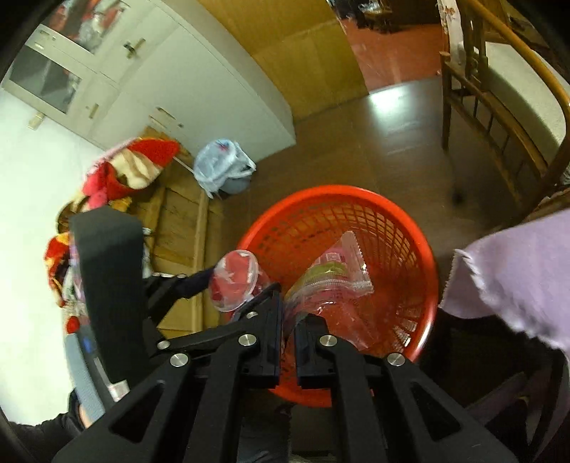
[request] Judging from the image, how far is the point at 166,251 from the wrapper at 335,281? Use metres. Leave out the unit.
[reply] 0.800
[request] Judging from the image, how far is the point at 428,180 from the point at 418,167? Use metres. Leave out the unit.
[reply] 0.075
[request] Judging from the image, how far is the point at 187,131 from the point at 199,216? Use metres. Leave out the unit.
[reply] 0.438
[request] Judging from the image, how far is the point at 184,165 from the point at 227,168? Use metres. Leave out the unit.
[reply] 0.226
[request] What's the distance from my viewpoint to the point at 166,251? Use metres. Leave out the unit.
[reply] 0.749
